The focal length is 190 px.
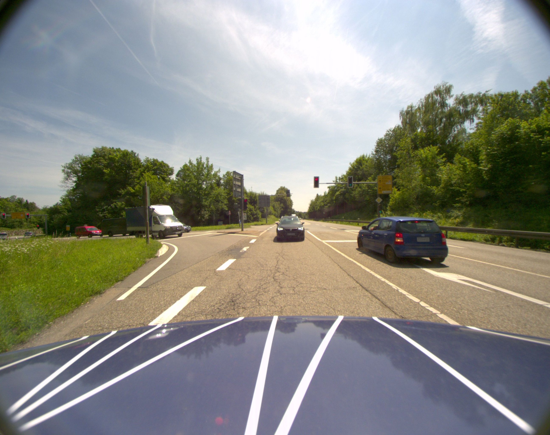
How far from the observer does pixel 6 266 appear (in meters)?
5.77

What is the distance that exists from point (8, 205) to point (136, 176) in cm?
7616

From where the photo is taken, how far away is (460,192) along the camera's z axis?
17221 mm

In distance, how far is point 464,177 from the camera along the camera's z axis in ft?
56.4

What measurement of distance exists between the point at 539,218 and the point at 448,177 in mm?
9116

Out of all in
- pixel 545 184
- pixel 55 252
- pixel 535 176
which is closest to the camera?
pixel 55 252

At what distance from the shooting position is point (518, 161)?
11913mm

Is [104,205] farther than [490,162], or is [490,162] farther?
[104,205]

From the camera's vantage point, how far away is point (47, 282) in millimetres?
5484

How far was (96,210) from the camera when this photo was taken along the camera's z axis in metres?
48.4

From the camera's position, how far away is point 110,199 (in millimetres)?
53954

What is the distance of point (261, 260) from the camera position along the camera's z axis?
755cm

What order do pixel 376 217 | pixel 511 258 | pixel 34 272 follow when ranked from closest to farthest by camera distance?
pixel 34 272 → pixel 511 258 → pixel 376 217

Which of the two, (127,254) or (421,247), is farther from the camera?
(127,254)

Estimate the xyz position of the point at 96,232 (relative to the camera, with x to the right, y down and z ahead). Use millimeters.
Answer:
(-26890, 1844, 28827)

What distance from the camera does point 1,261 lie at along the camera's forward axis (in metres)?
5.97

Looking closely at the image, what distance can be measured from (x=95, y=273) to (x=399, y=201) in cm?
2918

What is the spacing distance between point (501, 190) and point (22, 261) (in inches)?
964

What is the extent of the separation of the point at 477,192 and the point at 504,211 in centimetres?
288

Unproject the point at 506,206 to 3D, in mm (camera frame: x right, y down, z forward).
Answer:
(15895, -907, 13319)

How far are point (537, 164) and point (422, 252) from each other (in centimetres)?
1301

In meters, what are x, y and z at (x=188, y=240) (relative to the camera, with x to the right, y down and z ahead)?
(-7.23, 1.67, 15.92)
